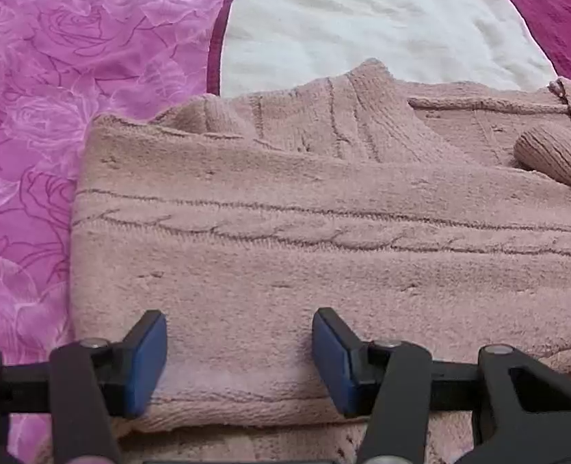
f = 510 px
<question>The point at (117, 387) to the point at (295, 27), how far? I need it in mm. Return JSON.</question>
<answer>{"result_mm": 330}</answer>
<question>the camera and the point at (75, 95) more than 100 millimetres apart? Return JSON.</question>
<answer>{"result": true}</answer>
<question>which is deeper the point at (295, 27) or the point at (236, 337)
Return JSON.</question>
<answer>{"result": "point at (295, 27)"}</answer>
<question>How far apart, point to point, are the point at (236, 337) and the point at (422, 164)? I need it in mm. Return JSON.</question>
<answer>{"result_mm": 135}</answer>
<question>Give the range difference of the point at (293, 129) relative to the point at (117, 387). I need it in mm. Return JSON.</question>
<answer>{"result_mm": 176}</answer>
